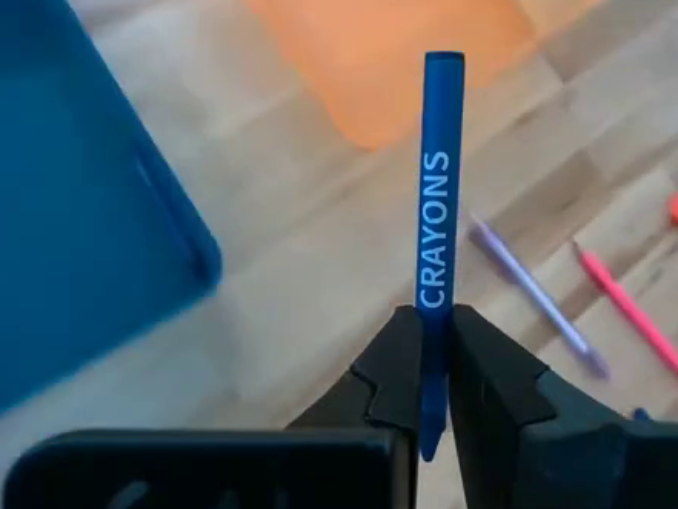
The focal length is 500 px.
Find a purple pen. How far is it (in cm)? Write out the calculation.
Position in the image: (497, 249)
Opposite edges: (469, 216), (608, 376)
Apparent size = sqrt((608 - 469)^2 + (376 - 216)^2) = 212 px
True size: about 14.3 cm
Distance from the camera = focal length * true size / apparent size = 500 * 14.3 / 212 = 33.7 cm
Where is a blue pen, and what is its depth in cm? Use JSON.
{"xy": [445, 63], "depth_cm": 8.8}
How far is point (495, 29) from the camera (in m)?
0.353
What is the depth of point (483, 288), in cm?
32.1
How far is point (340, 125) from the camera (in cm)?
31.4
